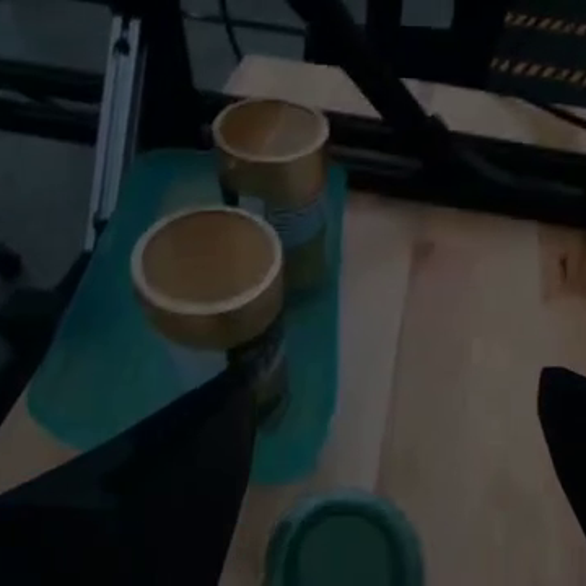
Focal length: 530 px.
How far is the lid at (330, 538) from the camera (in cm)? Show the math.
Actual span: about 4.1 cm
Edge pixels: (272, 538), (415, 538)
Apparent span = 415 - 272 = 143 px
Depth = focal length * actual span / apparent span = 530 * 4.1 / 143 = 15.2 cm
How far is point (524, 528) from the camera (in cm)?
26.1
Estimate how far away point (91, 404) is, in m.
0.23
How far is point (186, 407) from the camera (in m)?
0.08
